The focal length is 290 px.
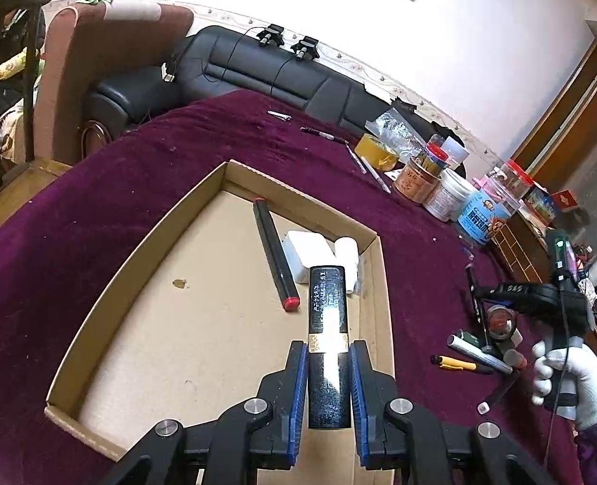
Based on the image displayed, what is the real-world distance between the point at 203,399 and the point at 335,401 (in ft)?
0.348

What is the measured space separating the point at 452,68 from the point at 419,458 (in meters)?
2.002

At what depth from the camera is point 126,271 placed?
172mm

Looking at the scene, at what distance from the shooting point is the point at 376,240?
0.340 m

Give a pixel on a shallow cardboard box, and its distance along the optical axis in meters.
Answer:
(169,328), 0.188 meters

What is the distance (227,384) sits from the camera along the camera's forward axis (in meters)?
0.176

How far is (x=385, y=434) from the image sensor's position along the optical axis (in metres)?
0.062

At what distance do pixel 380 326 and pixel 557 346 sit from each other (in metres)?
0.214

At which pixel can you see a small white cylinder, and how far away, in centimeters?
[346, 253], 31.1 centimeters

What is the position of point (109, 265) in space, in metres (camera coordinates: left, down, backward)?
(0.151, 0.014, -0.198)

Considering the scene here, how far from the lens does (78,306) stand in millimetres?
161

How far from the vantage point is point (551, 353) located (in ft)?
0.687

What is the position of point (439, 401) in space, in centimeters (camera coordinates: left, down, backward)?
(-14.2, 15.9, -23.9)

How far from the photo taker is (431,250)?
479 mm

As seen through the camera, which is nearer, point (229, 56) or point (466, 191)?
point (466, 191)

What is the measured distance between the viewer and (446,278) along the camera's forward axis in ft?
1.423

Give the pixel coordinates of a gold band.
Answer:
(328, 343)

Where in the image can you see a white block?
(307, 250)

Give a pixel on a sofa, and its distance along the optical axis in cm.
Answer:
(276,79), 137.5 cm

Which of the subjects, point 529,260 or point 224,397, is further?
point 529,260

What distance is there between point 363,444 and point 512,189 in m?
0.676

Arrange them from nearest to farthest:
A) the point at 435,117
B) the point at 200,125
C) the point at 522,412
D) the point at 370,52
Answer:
the point at 522,412 → the point at 200,125 → the point at 370,52 → the point at 435,117
